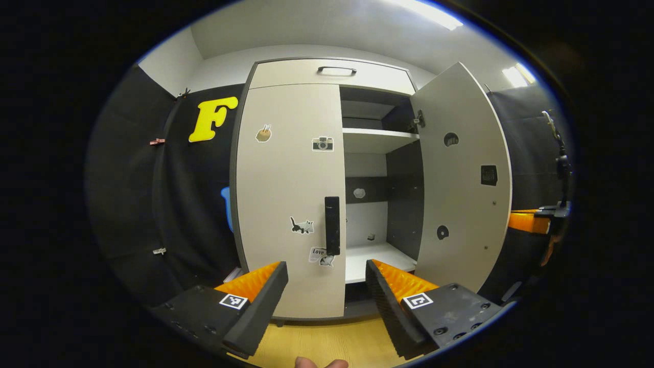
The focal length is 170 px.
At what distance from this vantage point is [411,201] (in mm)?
515

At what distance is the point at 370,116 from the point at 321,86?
13.81 inches

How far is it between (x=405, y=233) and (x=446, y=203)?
0.938ft

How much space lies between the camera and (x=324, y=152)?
374 mm

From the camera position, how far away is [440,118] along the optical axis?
29.8 centimetres

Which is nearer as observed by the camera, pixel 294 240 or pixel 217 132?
pixel 294 240

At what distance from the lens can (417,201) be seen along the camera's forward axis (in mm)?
476

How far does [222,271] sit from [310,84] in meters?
1.12

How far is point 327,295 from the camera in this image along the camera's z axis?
37.8cm

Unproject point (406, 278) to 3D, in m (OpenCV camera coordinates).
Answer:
(0.058, 0.079, 0.098)

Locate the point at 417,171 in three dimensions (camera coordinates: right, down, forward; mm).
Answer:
(272, -56, 465)

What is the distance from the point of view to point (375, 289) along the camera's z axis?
10.4 centimetres

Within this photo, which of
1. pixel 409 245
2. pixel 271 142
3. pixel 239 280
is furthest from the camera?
pixel 409 245

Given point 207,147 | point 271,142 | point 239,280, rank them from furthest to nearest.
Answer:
point 207,147 → point 271,142 → point 239,280

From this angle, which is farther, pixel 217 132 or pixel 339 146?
pixel 217 132

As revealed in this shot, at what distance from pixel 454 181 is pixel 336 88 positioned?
1.320 ft

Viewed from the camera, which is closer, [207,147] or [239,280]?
[239,280]

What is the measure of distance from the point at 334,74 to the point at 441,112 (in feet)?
1.05

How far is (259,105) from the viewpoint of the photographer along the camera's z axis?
35.1 cm

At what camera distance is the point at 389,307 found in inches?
2.67

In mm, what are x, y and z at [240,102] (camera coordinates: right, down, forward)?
(-243, -260, 342)

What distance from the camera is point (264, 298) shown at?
0.08 metres

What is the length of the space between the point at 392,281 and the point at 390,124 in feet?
2.18
